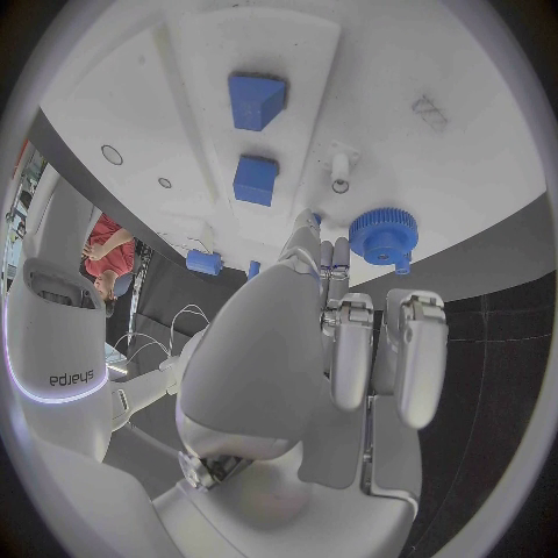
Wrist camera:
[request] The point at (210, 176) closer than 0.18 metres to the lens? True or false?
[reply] True
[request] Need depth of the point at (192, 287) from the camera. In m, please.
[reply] 1.158 metres
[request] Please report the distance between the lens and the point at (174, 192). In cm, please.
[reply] 11.2 centimetres
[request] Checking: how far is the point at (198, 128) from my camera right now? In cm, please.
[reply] 6.9 centimetres
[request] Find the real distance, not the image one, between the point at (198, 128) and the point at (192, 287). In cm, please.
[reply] 128.5 centimetres
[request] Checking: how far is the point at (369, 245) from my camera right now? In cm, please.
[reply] 11.9 centimetres
